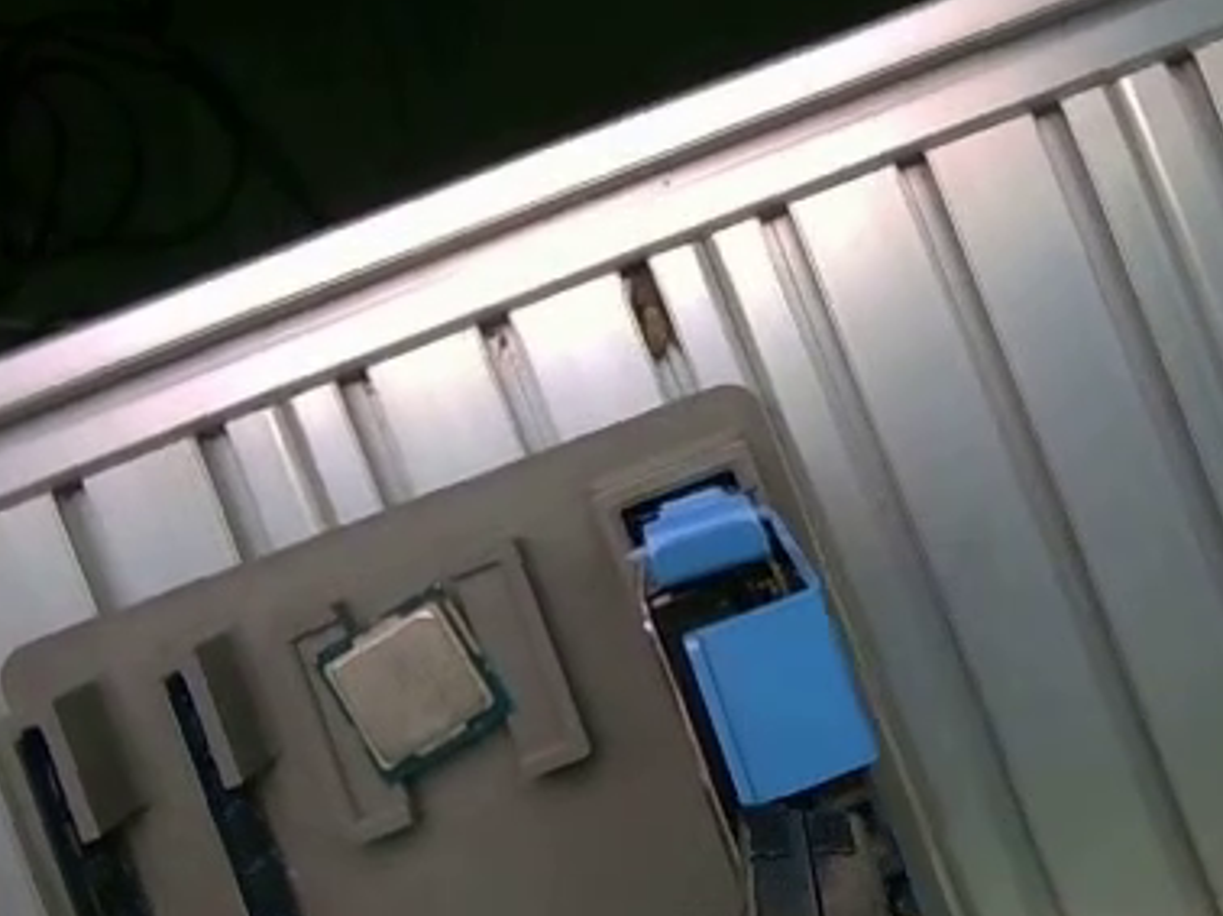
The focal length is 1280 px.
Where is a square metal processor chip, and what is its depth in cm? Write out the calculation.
Location: (412, 681)
Edge pixels: (377, 622), (453, 750)
Size in pixels = √((453 − 377)² + (750 − 622)²) = 149 px
True size ≈ 3.7 cm
Distance from the camera = focal length × true size ÷ size in pixels = 1280 × 3.7 ÷ 149 = 31.8 cm
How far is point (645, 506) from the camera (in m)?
0.318
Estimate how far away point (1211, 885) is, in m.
0.341
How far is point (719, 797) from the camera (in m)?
0.182
